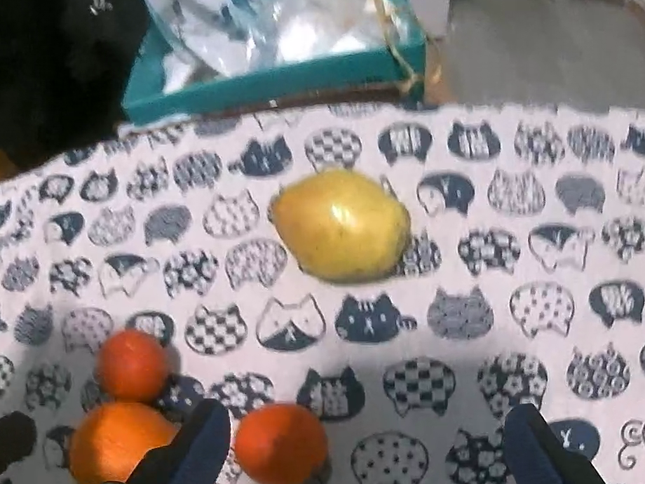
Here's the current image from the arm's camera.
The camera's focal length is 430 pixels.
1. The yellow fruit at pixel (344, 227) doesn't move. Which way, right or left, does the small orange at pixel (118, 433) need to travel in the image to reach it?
right
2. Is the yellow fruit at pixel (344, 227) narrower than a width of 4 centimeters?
No
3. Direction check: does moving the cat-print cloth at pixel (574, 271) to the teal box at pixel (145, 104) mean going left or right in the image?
left
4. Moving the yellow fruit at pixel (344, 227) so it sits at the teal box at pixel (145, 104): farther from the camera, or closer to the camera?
farther
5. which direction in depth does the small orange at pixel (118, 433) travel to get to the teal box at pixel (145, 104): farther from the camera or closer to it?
farther
